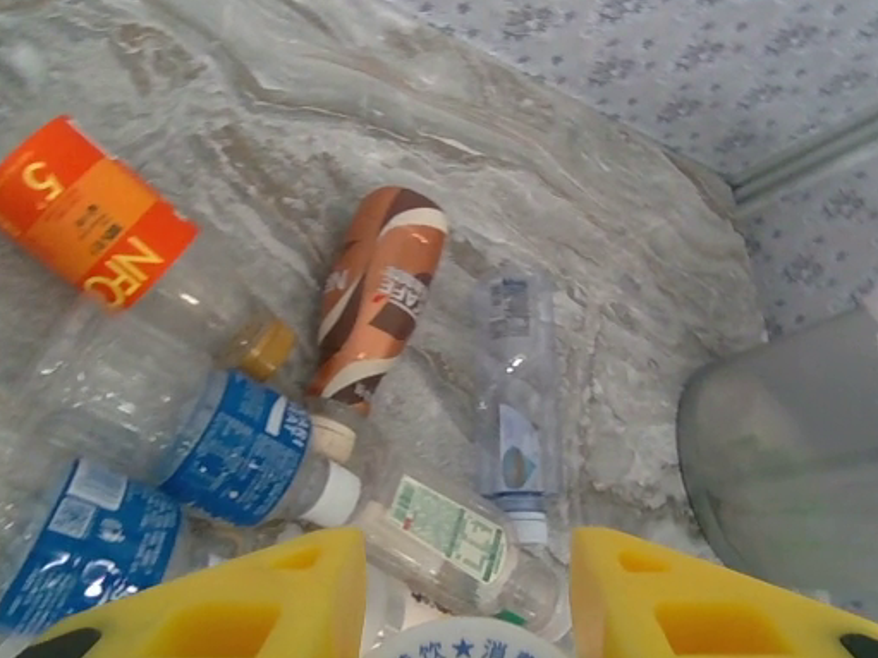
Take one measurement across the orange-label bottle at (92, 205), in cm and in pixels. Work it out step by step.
Real span ~ 5.5 cm
Opposite edges: (44, 264), (124, 167)
Span in the image = sqrt((124 - 44)**2 + (264 - 167)**2) = 126 px
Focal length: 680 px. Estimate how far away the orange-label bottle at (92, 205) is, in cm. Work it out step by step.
Depth = focal length * real span / span in the image = 680 * 5.5 / 126 = 29.7 cm
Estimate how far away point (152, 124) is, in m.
0.38
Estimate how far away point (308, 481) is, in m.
0.32
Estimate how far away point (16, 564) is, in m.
0.24
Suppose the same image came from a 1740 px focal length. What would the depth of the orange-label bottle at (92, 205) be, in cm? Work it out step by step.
Depth = focal length * real span / span in the image = 1740 * 5.5 / 126 = 76.0 cm
